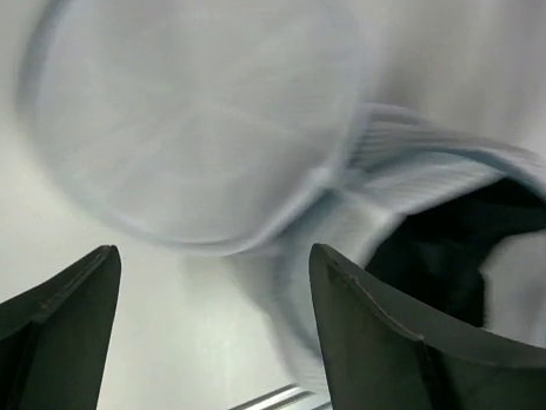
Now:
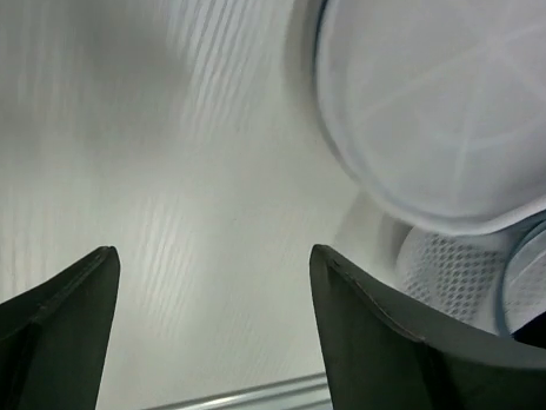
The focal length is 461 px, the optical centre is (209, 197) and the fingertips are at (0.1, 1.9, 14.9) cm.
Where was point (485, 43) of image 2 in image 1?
[195, 103]
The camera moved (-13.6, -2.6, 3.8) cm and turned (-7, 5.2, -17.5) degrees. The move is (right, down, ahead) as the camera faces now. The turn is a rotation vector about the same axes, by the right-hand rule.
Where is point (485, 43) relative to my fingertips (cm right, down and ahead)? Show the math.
Same point in image 1: (195, 103)
Lens distortion: small
With the camera's turn undone = (195, 103) rotated by (7, -5.2, 17.5) degrees = (191, 37)
Parallax in x = 191 - 485 = -294 px
Pixels from centre = 191 - 209 = -18 px
Depth = (focal length × move right - pixels from centre × move ahead) / parallax = (461 × (-13.6) - (-18) × 3.8) / (-294) = (-6269.6 - (-68.4)) / (-294) = -6201.2 / (-294) = 21.1 cm
Right of the camera ≈ 12.8 cm
Down from the camera ≈ -7.2 cm
Offset = (right, down, depth) - fingertips = (12.8, -7.2, 21.1) - (0.1, 1.9, 14.9) = (12.7, -9.1, 6.2) cm
Between the fingers? no
